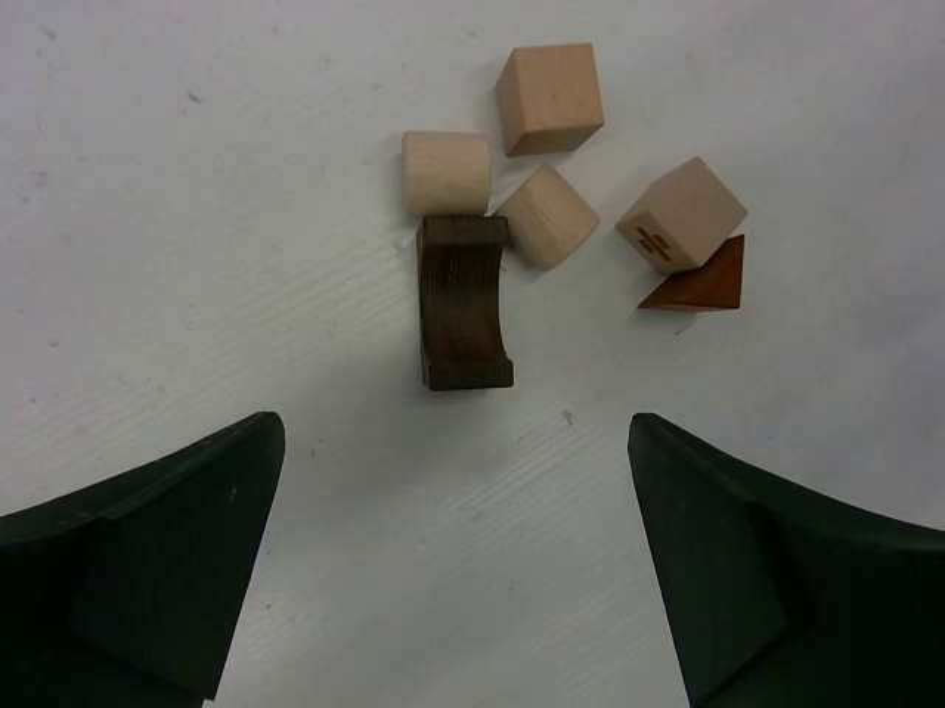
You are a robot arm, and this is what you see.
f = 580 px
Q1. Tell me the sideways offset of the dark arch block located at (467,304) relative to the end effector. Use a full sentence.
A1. For the fingers to line up with the dark arch block located at (467,304), the hand should shift 0.3 cm right.

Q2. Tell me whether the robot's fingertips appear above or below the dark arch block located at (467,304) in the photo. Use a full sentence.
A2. The robot's fingertips appear below the dark arch block located at (467,304) in the photo.

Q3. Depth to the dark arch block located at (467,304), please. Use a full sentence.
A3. In camera coordinates, the dark arch block located at (467,304) has a depth of 21.5 cm.

